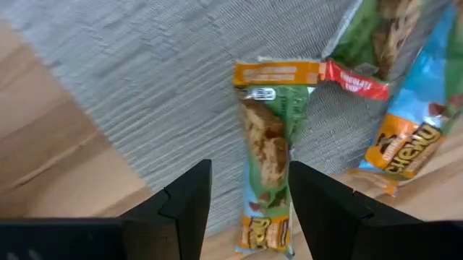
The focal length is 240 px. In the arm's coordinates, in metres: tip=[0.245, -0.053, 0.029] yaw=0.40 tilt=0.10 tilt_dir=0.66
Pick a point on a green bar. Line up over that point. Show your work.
Green bar: at (269, 154)
Going straight down, the gripper lands at: (248, 156)
Gap right in the image ≈ 0.011 m
Gap up in the image ≈ 0.002 m
Image right, in the arm's axes = (cos(yaw), sin(yaw)) = (cos(0.40), sin(0.40)) = (0.921, 0.389)
Image up, in the arm's axes = (-sin(yaw), cos(yaw)) = (-0.389, 0.921)
Move = gap right * image right + gap up * image up = 0.011 * (0.921, 0.389) + 0.002 * (-0.389, 0.921) = (0.009, 0.006) m
Goal = tip + move = (0.245, -0.053) + (0.009, 0.006) = (0.254, -0.047) m
Length of the move = sqrt(0.009^2 + 0.006^2) = 0.011 m
Lined up before moving (within 0.02 m)? 0.011 < 0.02, so yes
